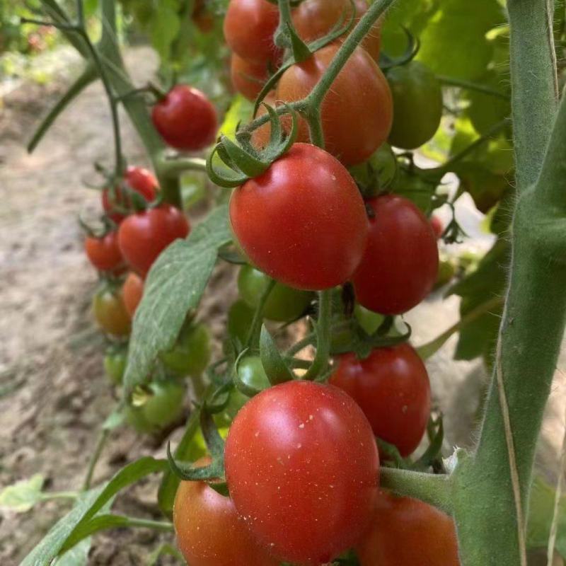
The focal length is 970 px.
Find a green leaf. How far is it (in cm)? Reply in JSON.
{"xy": [173, 294], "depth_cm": 35.1}
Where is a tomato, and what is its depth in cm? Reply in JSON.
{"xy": [302, 220], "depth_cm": 25.8}
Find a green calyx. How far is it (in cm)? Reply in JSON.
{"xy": [247, 154], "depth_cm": 25.8}
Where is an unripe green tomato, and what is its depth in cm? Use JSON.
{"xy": [414, 105], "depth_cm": 35.0}
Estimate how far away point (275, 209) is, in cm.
25.8
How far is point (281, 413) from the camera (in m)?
0.256
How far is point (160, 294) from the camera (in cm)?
35.7
